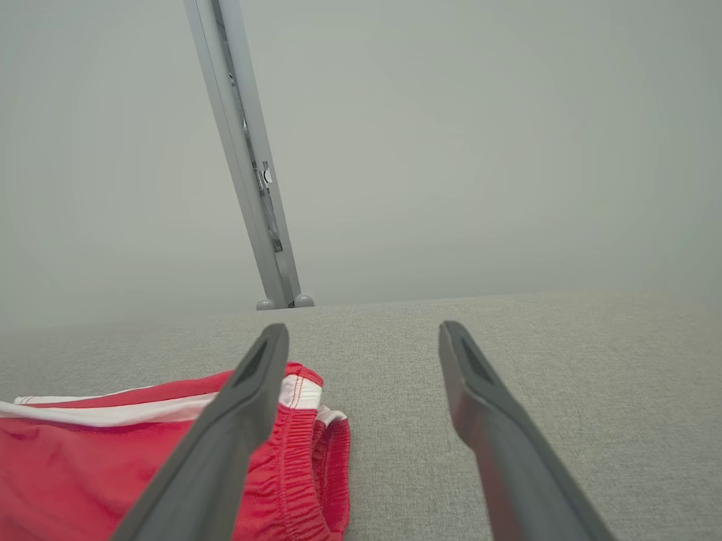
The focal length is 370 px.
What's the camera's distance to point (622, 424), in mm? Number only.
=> 238
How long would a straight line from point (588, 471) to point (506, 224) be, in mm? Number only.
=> 512
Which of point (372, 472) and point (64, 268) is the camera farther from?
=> point (64, 268)
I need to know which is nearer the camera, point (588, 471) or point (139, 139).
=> point (588, 471)
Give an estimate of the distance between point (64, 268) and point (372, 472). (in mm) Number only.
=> 844
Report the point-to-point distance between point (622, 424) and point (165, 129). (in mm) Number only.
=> 727
